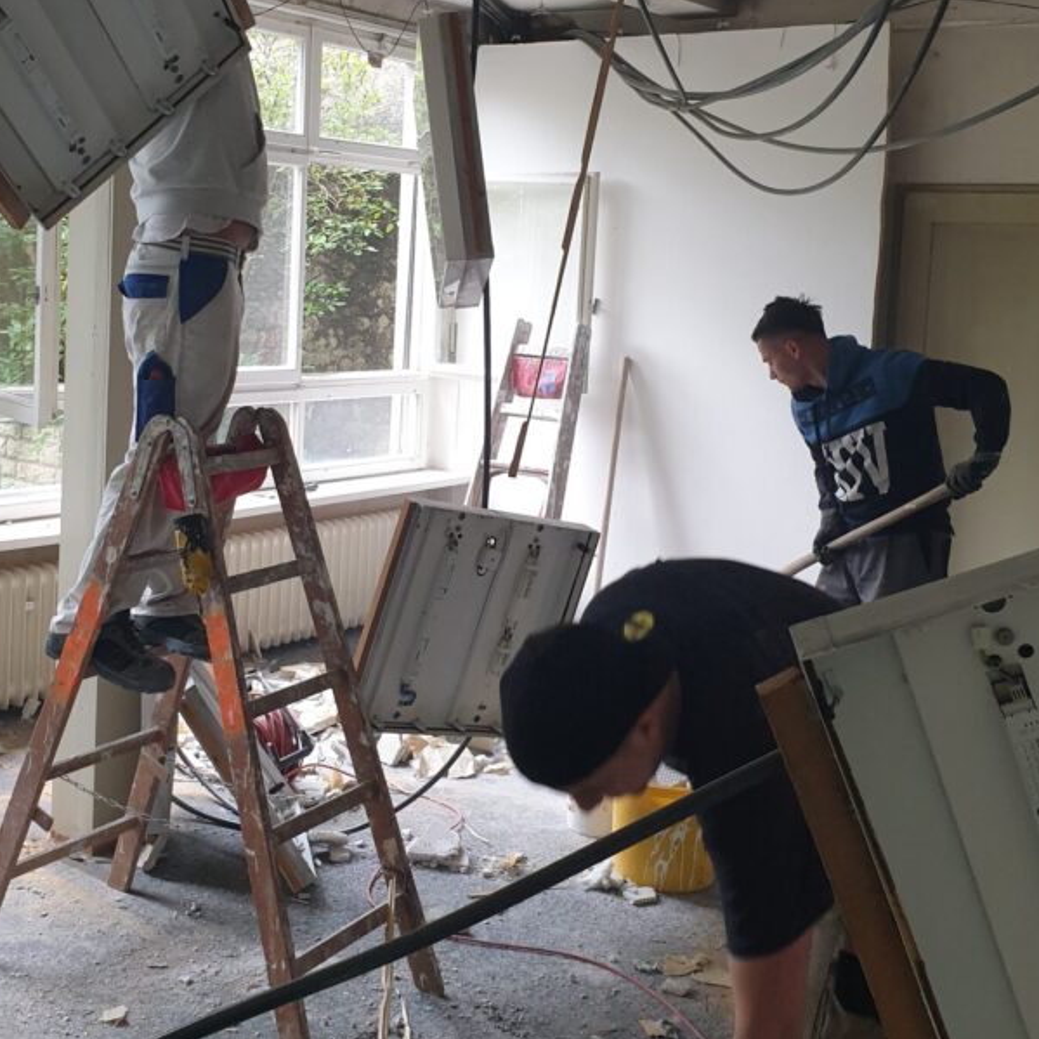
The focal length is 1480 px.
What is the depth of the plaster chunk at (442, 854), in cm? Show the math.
Edges: (408, 857), (468, 853)
Physical size: about 17.0 cm
Size in pixels = sqrt((468 - 408)^2 + (857 - 853)^2) = 60 px
Depth = focal length * physical size / size in pixels = 1480 * 17.0 / 60 = 419.3 cm
